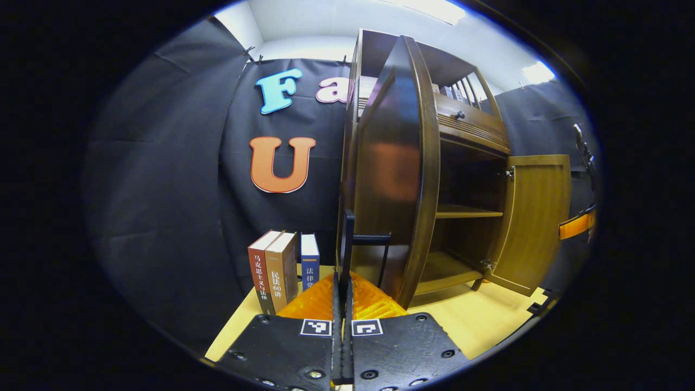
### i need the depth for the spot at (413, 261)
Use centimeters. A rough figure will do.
Around 13 cm

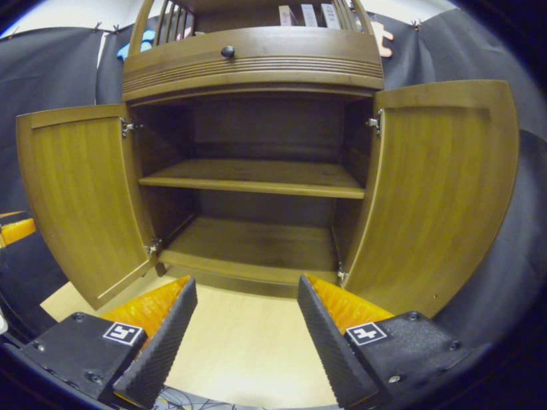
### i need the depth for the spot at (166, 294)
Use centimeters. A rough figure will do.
Around 11 cm

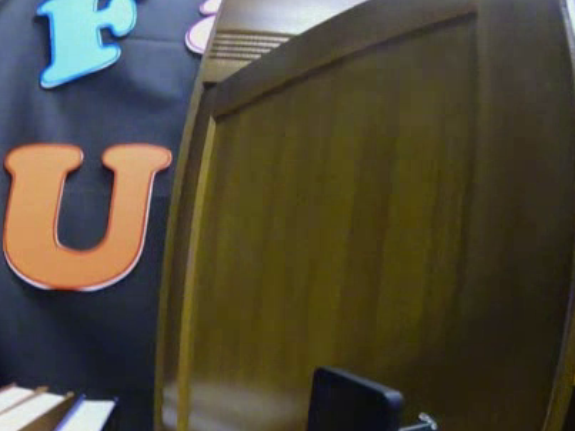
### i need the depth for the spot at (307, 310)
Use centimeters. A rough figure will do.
Around 20 cm

